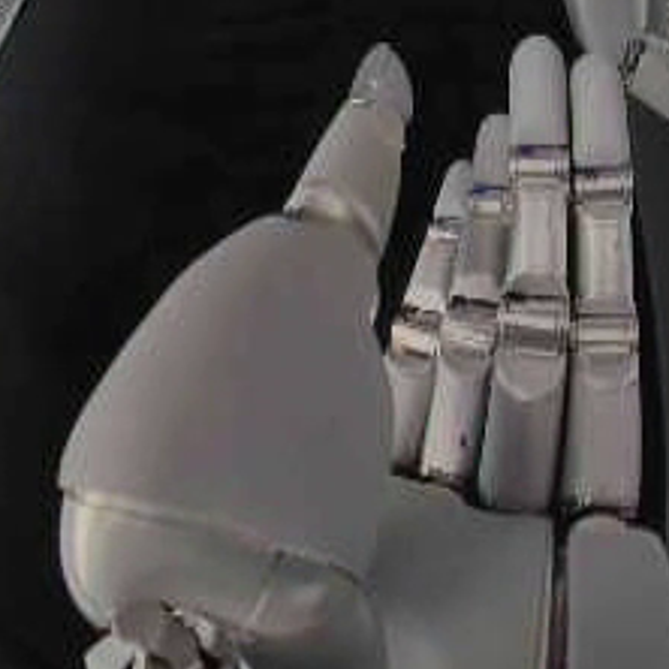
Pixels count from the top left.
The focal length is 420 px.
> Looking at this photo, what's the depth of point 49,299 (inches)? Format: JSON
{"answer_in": 30.8}
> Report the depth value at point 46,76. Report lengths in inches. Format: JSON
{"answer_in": 37.2}
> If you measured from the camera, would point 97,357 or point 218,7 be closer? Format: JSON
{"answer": "point 97,357"}
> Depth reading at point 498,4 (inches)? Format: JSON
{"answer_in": 29.1}
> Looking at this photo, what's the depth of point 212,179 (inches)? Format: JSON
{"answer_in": 30.3}
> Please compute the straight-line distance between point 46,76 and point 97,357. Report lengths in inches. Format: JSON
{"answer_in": 30.5}
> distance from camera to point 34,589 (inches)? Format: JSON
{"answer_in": 25.6}
